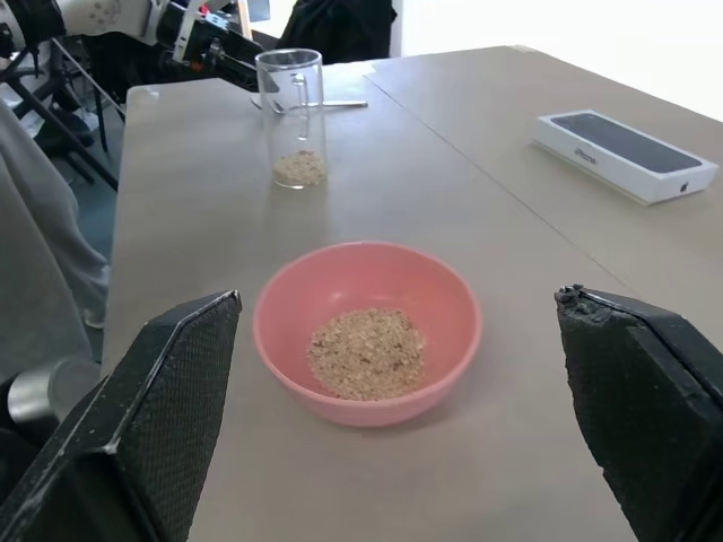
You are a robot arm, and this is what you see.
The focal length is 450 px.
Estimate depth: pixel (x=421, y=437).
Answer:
9.9 in
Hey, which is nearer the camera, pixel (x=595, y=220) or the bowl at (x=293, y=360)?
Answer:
the bowl at (x=293, y=360)
